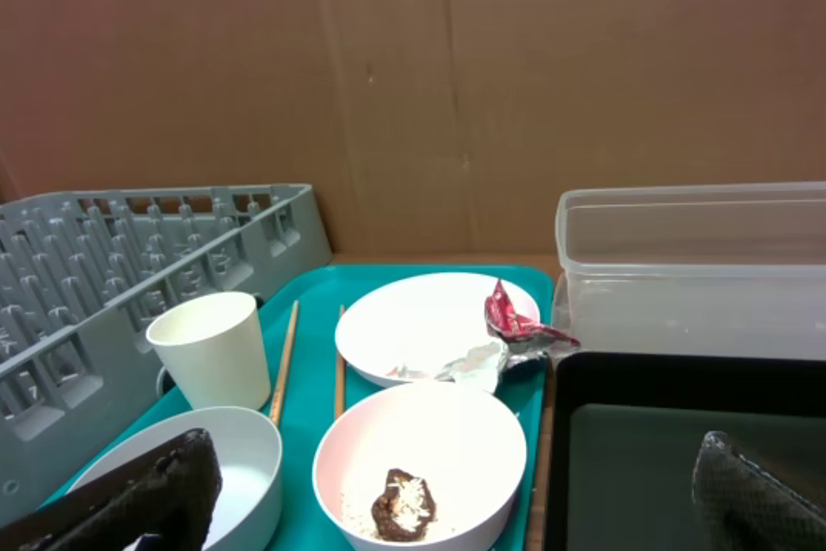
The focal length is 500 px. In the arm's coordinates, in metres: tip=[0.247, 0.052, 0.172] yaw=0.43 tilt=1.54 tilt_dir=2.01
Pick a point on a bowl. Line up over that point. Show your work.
Bowl: pixel (436, 430)
Spot straight below the gripper: below the image
Offset right in the image ≈ -0.029 m
Offset up in the image ≈ 0.181 m
Image right, in the arm's axes = (cos(yaw), sin(yaw)) = (cos(0.43), sin(0.43)) = (0.909, 0.417)
Image up, in the arm's axes = (-sin(yaw), cos(yaw)) = (-0.417, 0.909)
Move = offset right · image right + offset up · image up = -0.029 · (0.909, 0.417) + 0.181 · (-0.417, 0.909) = (-0.102, 0.152) m
New position = tip + move = (0.247, 0.052) + (-0.102, 0.152) = (0.145, 0.204) m
Length of the move = √((-0.102)² + 0.152²) = 0.183 m
Lined up before moving (within 0.02 m)? 0.183 ≥ 0.02, so no
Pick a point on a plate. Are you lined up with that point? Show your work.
Plate: pixel (416, 322)
Spot straight below the gripper: below the image
Offset right in the image ≈ -0.059 m
Offset up in the image ≈ 0.354 m
Image right, in the arm's axes = (cos(yaw), sin(yaw)) = (cos(0.43), sin(0.43)) = (0.909, 0.417)
Image up, in the arm's axes = (-sin(yaw), cos(yaw)) = (-0.417, 0.909)
Move = offset right · image right + offset up · image up = -0.059 · (0.909, 0.417) + 0.354 · (-0.417, 0.909) = (-0.201, 0.297) m
New position = tip + move = (0.247, 0.052) + (-0.201, 0.297) = (0.046, 0.349) m
Length of the move = √((-0.201)² + 0.297²) = 0.359 m
Lined up (within 0.02 m)? 0.359 ≥ 0.02, so no
